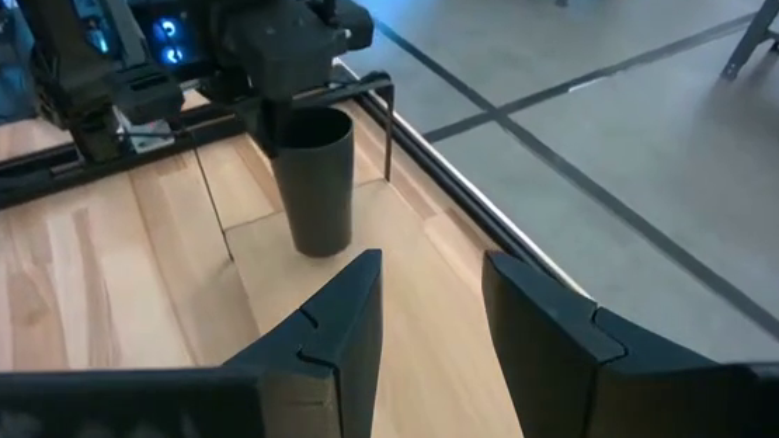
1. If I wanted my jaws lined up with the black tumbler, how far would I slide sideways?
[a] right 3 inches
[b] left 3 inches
[b]
